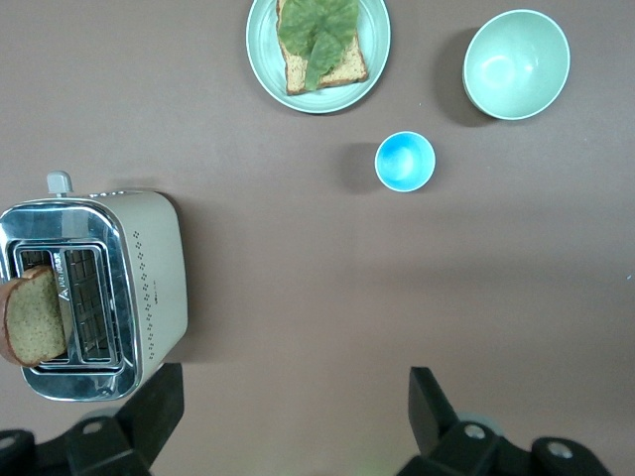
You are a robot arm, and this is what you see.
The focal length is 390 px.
- Work out how far the toaster seen at (93, 293) is from the camera's viewpoint. Report lengths in centimeters. Roughly is fine. Just the number.
= 47
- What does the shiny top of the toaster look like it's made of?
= Polished metal, like chrome
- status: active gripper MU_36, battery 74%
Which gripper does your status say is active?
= MU_36
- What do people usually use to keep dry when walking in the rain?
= An umbrella or raincoat
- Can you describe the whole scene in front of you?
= I'm looking down at a plain greyish-brown surface with a white and chrome toaster on the left and a slice of bread sticking out of it. At the top is a pale green plate holding bread topped with green leaves, with a small blue cup and a mint green bowl off to its right. Two dark gripper fingers show along the bottom edge.
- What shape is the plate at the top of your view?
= Round
